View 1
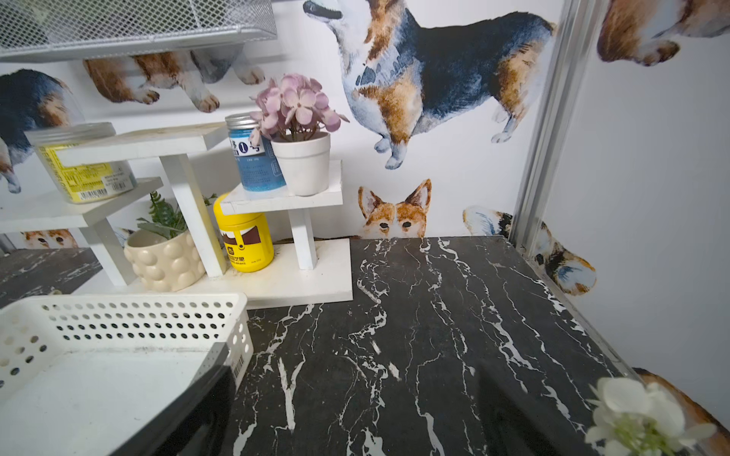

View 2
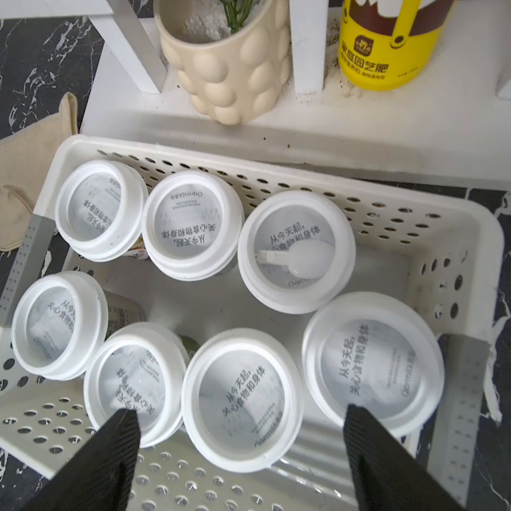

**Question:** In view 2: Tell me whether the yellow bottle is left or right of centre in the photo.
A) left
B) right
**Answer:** B

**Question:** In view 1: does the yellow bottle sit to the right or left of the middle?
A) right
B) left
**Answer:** B

